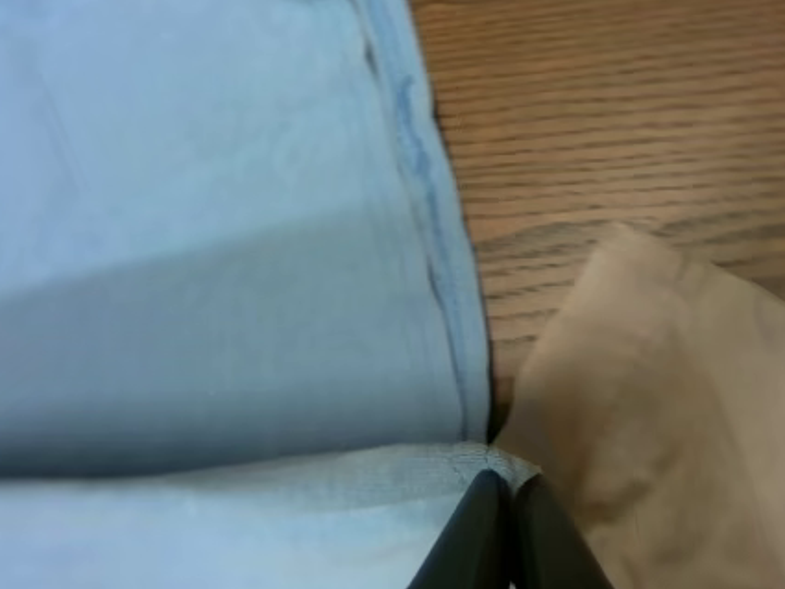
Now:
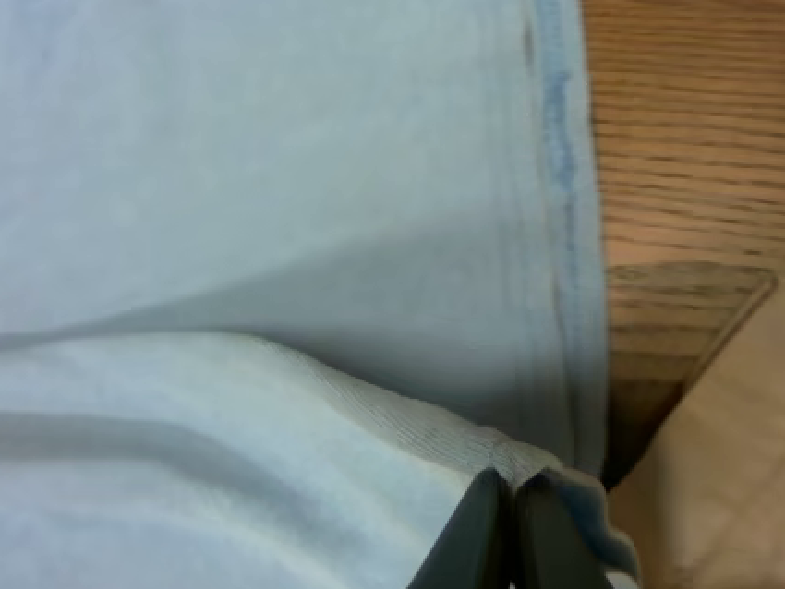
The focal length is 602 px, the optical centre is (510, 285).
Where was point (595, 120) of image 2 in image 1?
[440, 116]
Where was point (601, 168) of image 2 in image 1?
[453, 157]
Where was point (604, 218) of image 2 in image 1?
[463, 201]
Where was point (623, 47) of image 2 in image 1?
[454, 46]
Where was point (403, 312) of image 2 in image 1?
[304, 318]
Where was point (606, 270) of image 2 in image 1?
[473, 248]
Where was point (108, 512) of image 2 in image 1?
[68, 552]
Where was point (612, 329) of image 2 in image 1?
[485, 298]
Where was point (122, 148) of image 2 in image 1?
[27, 217]
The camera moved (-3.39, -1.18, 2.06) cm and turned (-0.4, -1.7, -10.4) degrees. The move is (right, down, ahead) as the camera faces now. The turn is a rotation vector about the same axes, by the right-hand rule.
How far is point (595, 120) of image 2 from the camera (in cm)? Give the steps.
In image 1: (440, 116)
Lens distortion: small
Corrected for the turn = (440, 116) rotated by (0.4, 1.7, 10.4) degrees = (490, 104)
Parallax in x = 490 - 595 = -105 px
Pixels from centre = 490 - 510 = -20 px
Depth = (focal length × move right - pixels from centre × move ahead) / parallax = (602 × (-3.39) - (-20) × 2.06) / (-105) = (-2040.78 - (-41.2)) / (-105) = -1999.58 / (-105) = 19.0 cm
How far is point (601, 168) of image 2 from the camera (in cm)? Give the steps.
In image 1: (453, 157)
Lens distortion: small
Corrected for the turn = (453, 157) rotated by (0.4, 1.7, 10.4) degrees = (495, 146)
Parallax in x = 495 - 601 = -106 px
Pixels from centre = 495 - 510 = -15 px
Depth = (focal length × move right - pixels from centre × move ahead) / parallax = (602 × (-3.39) - (-15) × 2.06) / (-106) = (-2040.78 - (-30.9)) / (-106) = -2009.88 / (-106) = 19.0 cm
